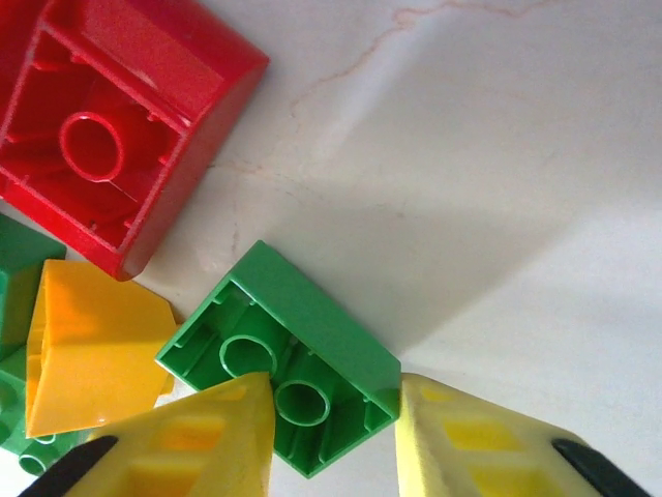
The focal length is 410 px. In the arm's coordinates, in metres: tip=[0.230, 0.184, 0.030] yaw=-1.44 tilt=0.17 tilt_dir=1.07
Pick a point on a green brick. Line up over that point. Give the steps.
Green brick: pixel (267, 320)
Where the gripper would land: (334, 393)
Gap right in the picture: about -0.016 m
Gap up in the picture: about 0.017 m
Picture right, in the arm's axes = (cos(yaw), sin(yaw)) = (cos(-1.44), sin(-1.44)) = (0.130, -0.991)
Picture up, in the arm's axes = (-sin(yaw), cos(yaw)) = (0.991, 0.130)
Move = gap right * picture right + gap up * picture up = -0.016 * (0.130, -0.991) + 0.017 * (0.991, 0.130) = (0.015, 0.018) m
Goal = tip + move = (0.230, 0.184) + (0.015, 0.018) = (0.245, 0.202) m
Length of the move = sqrt(0.015^2 + 0.018^2) = 0.023 m
Lined up before the move (within 0.02 m)? 0.023 >= 0.02, so no
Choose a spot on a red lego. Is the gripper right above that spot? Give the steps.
Red lego: pixel (131, 88)
Where the gripper would land: (334, 393)
Gap right in the picture: about -0.036 m
Gap up in the picture: about 0.066 m
Picture right, in the arm's axes = (cos(yaw), sin(yaw)) = (cos(-1.44), sin(-1.44)) = (0.130, -0.991)
Picture up, in the arm's axes = (-sin(yaw), cos(yaw)) = (0.991, 0.130)
Move = gap right * picture right + gap up * picture up = -0.036 * (0.130, -0.991) + 0.066 * (0.991, 0.130) = (0.061, 0.044) m
Goal = tip + move = (0.230, 0.184) + (0.061, 0.044) = (0.291, 0.228) m
Length of the move = sqrt(0.061^2 + 0.044^2) = 0.075 m
Lined up (within 0.02 m)? 0.075 >= 0.02, so no
